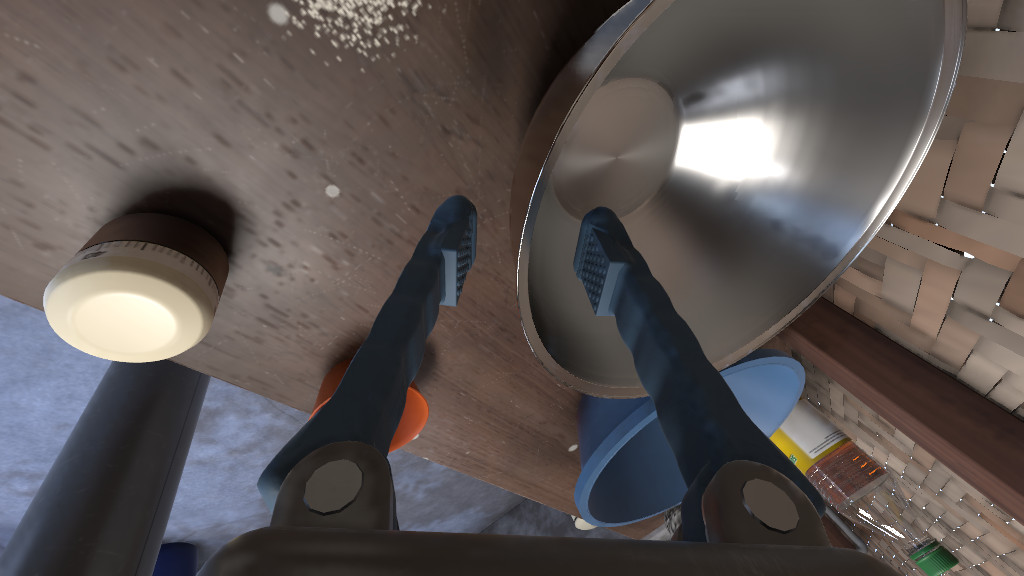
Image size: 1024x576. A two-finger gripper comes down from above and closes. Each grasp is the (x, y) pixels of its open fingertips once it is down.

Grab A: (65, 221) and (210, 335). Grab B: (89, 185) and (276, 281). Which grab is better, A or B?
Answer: A

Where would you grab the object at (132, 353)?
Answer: [[38, 249], [237, 313]]

